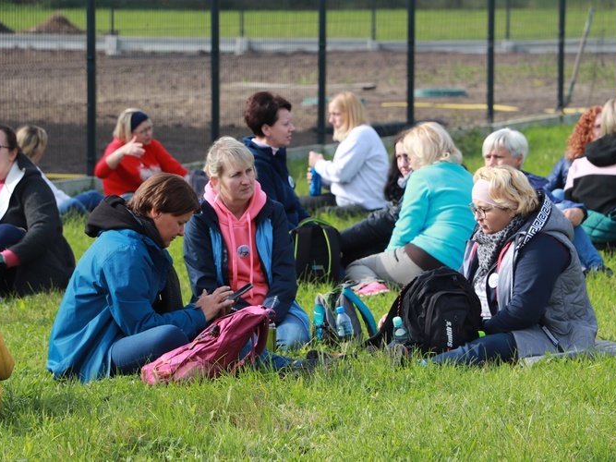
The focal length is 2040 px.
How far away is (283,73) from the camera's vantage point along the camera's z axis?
35.6 m

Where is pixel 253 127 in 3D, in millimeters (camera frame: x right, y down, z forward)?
(-427, -807, 15965)

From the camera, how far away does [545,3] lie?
43.2 m

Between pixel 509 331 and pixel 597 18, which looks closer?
pixel 509 331

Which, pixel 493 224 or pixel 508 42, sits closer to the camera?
pixel 493 224

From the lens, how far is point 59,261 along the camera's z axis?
15163 mm

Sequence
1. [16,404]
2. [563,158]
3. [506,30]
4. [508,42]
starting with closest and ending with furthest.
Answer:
[16,404], [563,158], [506,30], [508,42]

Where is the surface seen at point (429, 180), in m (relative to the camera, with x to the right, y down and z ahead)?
(0.87, -0.36, 14.53)

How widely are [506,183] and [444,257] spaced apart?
341 cm

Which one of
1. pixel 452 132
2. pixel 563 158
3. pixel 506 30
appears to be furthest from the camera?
pixel 506 30

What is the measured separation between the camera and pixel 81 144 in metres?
27.4

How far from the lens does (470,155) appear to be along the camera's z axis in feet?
92.3

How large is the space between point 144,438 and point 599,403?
7.29 ft

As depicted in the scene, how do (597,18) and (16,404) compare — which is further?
(597,18)

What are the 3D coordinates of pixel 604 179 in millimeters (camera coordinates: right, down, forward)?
(2416, -418, 16576)

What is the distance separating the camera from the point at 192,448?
8.75 metres

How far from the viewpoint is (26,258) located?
1455cm

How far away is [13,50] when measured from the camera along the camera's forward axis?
23.1 metres

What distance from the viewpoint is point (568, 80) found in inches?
1851

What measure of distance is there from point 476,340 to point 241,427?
7.41 ft

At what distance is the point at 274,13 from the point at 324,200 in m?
12.3

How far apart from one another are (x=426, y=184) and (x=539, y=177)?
6.59ft

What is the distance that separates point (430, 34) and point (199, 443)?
104 feet
